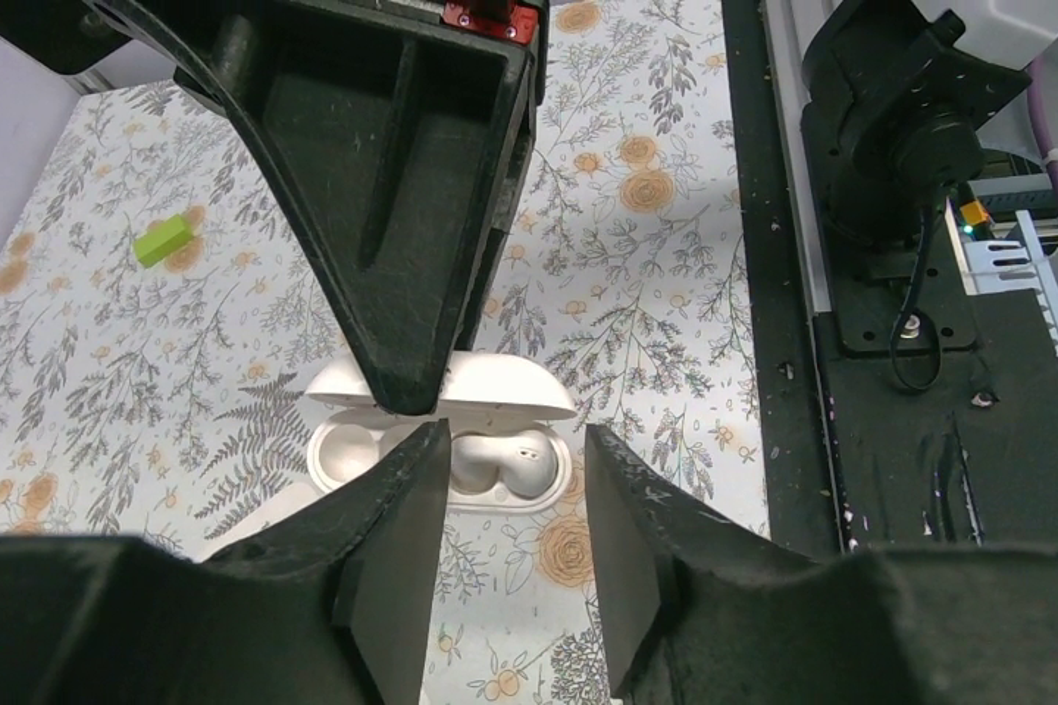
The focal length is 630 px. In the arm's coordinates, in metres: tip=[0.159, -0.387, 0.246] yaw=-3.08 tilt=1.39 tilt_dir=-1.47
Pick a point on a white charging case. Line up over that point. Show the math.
White charging case: at (500, 395)
Where the gripper would land: (516, 442)
Error right in the image ≈ -0.001 m
Error up in the image ≈ 0.007 m
Image right, in the arm's axes = (cos(yaw), sin(yaw)) = (cos(-3.08), sin(-3.08)) = (-0.998, -0.062)
Image up, in the arm's axes = (-sin(yaw), cos(yaw)) = (0.062, -0.998)
Move = error right × image right + error up × image up = -0.001 × (-0.998, -0.062) + 0.007 × (0.062, -0.998) = (0.001, -0.007) m
New position = tip + move = (0.159, -0.387) + (0.001, -0.007) = (0.160, -0.394) m
Length of the move = √(0.001² + (-0.007)²) = 0.007 m
Already lined up (within 0.02 m)? 0.007 < 0.02, so yes
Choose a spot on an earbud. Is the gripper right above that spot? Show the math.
Earbud: at (487, 456)
Where the gripper would land: (516, 442)
Error right in the image ≈ -0.008 m
Error up in the image ≈ -0.003 m
Image right, in the arm's axes = (cos(yaw), sin(yaw)) = (cos(-3.08), sin(-3.08)) = (-0.998, -0.062)
Image up, in the arm's axes = (-sin(yaw), cos(yaw)) = (0.062, -0.998)
Move = error right × image right + error up × image up = -0.008 × (-0.998, -0.062) + (-0.003) × (0.062, -0.998) = (0.008, 0.003) m
New position = tip + move = (0.159, -0.387) + (0.008, 0.003) = (0.167, -0.384) m
Length of the move = √(0.008² + 0.003²) = 0.009 m
Lined up (within 0.02 m)? 0.009 < 0.02, so yes
